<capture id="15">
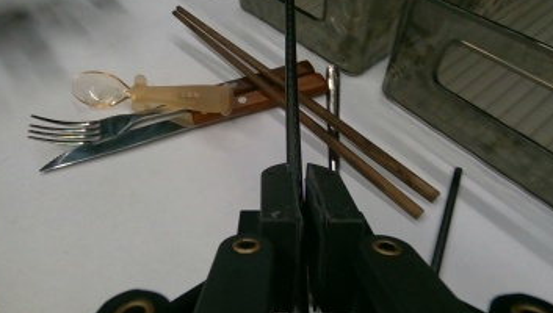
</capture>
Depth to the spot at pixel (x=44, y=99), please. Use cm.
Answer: I'd estimate 26.8 centimetres.
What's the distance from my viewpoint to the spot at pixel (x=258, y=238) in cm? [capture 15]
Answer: Approximately 7.2 centimetres.
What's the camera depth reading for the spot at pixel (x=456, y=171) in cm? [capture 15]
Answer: It's about 20.4 centimetres away.
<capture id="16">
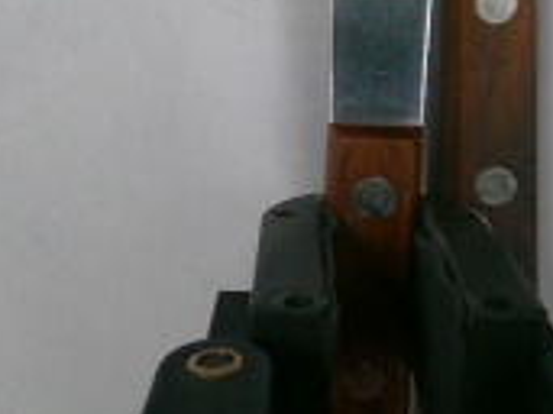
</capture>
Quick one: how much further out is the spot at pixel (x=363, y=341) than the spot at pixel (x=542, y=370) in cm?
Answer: Around 2.3 centimetres deeper.
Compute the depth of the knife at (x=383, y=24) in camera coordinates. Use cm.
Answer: Maybe 8.7 centimetres.
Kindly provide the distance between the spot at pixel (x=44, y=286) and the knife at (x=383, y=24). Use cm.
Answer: It comes to 7.2 centimetres.
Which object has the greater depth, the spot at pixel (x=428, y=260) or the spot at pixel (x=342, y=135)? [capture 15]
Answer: Farther: the spot at pixel (x=342, y=135)
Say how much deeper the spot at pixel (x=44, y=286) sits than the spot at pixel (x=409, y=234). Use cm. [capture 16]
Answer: Depth difference is 3.1 centimetres.
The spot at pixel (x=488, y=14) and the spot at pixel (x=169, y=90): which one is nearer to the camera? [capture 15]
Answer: The closer one is the spot at pixel (x=169, y=90).
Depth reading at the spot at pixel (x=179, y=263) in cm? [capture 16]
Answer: Close to 11.8 centimetres.
